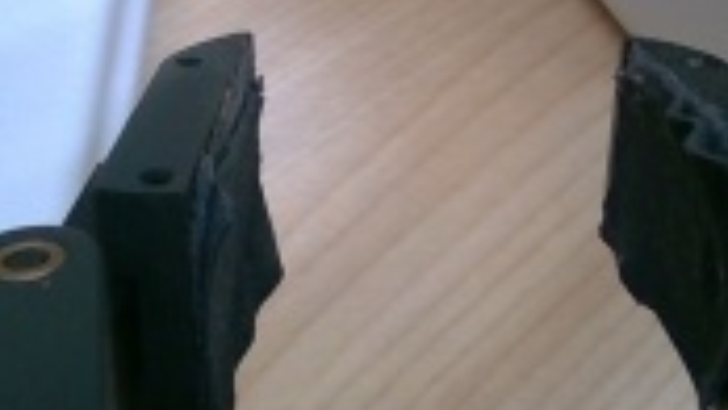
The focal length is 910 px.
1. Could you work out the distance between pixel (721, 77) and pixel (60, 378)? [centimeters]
7.1
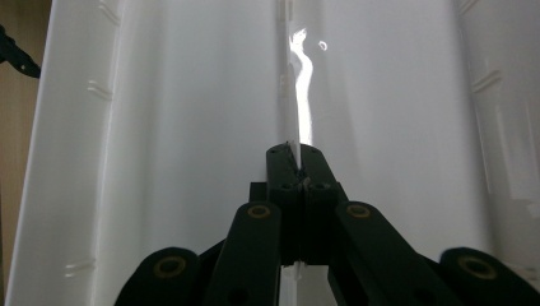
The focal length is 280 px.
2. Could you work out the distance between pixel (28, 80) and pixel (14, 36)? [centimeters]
5.3
